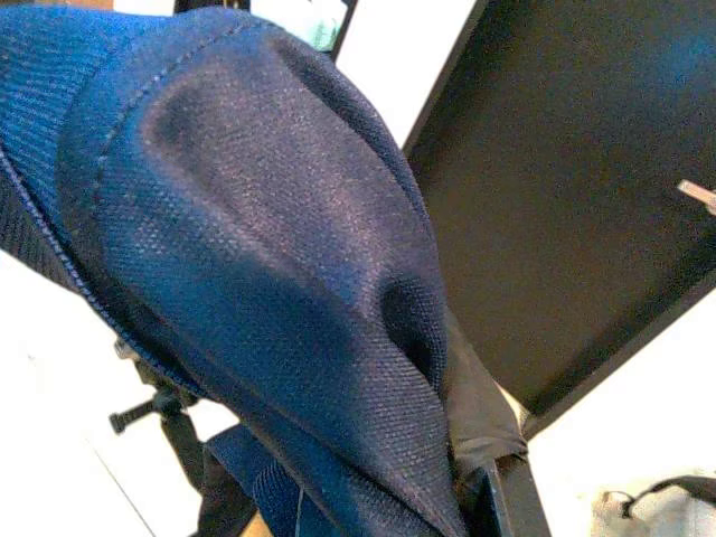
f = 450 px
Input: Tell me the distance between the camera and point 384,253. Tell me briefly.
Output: The scene depth at point 384,253 is 0.067 metres.
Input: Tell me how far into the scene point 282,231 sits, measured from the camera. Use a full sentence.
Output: In this image, the depth of point 282,231 is roughly 0.062 metres.
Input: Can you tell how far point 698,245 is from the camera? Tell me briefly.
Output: The scene depth at point 698,245 is 0.919 metres.
